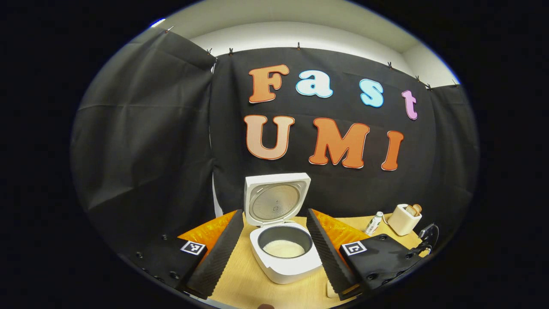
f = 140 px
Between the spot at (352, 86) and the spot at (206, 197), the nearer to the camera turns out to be the spot at (352, 86).
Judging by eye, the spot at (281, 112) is 82.5 cm from the camera.
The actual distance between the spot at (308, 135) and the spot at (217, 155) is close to 67.3 cm.
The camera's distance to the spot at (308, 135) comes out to 80.1 cm.
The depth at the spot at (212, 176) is 99.6 cm.
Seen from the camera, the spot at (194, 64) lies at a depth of 64.3 cm.
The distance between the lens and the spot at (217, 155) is 97.7 cm.
